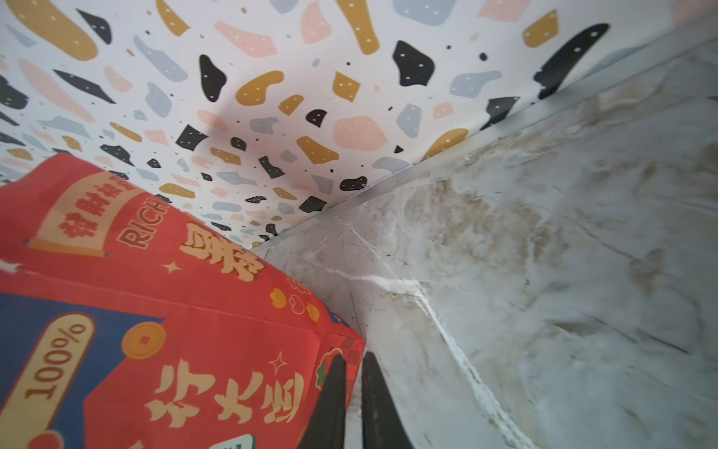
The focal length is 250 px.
Query: Point 436,360 is how far from the camera?
A) 40.7 centimetres
B) 185.6 centimetres
C) 19.1 centimetres
D) 87.0 centimetres
Result: C) 19.1 centimetres
Query: Point 228,173 is how far from the camera?
A) 78.7 centimetres
B) 19.1 centimetres
C) 38.8 centimetres
D) 159.7 centimetres
Result: C) 38.8 centimetres
Query: Point 472,350 is how far from the camera?
A) 4.2 centimetres
B) 17.5 centimetres
C) 2.1 centimetres
D) 8.6 centimetres
Result: B) 17.5 centimetres
Query: Point 498,190 is how far from the camera?
A) 20.3 centimetres
B) 38.6 centimetres
C) 10.6 centimetres
Result: A) 20.3 centimetres
Query: Point 548,363 is how far from the camera?
A) 6.9 centimetres
B) 14.4 centimetres
C) 3.3 centimetres
Result: B) 14.4 centimetres
Query: Point 319,31 is how far from the camera?
A) 11.7 centimetres
B) 20.6 centimetres
Result: B) 20.6 centimetres
Query: Distance of point 436,360 relative to point 498,190?
A) 19.3 centimetres
B) 13.4 centimetres
Result: B) 13.4 centimetres
